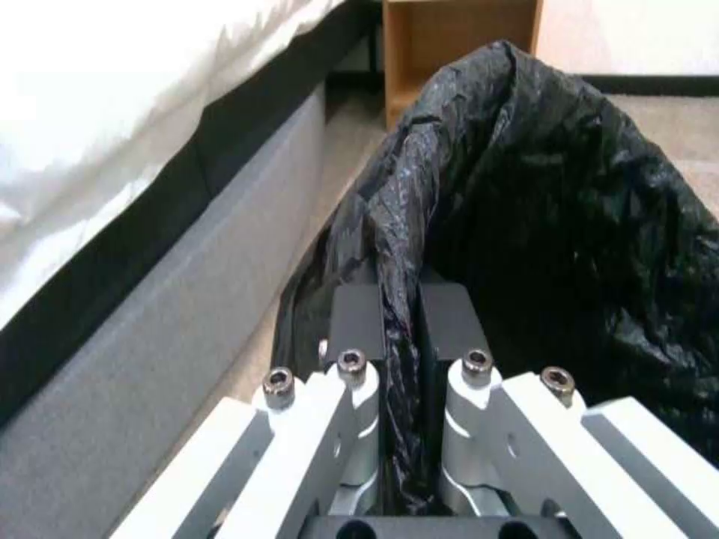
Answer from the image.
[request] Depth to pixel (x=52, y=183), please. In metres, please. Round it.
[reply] about 0.28 m
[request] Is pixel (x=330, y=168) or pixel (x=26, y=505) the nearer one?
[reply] pixel (x=26, y=505)
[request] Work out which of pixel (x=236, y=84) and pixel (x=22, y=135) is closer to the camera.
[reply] pixel (x=22, y=135)
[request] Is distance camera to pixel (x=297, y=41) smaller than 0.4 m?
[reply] no
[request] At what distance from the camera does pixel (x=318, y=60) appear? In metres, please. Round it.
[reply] about 0.82 m
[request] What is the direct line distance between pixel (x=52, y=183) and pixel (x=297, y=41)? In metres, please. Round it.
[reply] about 0.53 m
